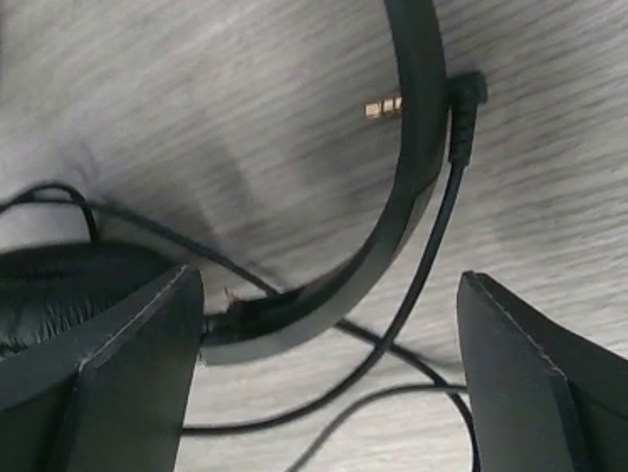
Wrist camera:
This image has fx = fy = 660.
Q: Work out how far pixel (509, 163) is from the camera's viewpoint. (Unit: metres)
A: 0.149
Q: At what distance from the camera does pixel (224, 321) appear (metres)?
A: 0.168
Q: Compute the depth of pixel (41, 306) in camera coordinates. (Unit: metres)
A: 0.164
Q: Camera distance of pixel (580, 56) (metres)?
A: 0.133
